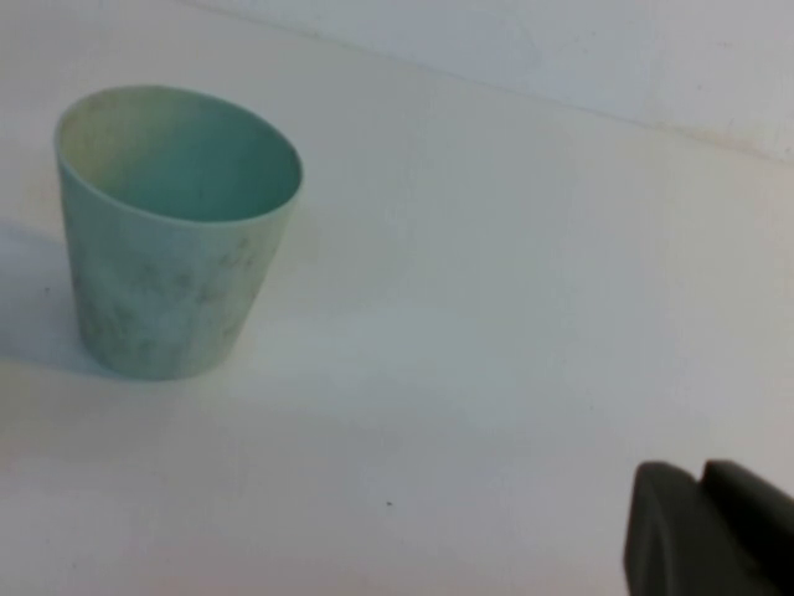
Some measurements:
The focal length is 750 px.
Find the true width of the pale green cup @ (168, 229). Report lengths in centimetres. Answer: 7.3 centimetres.
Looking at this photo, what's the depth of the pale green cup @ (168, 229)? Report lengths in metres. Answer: 0.223 metres.
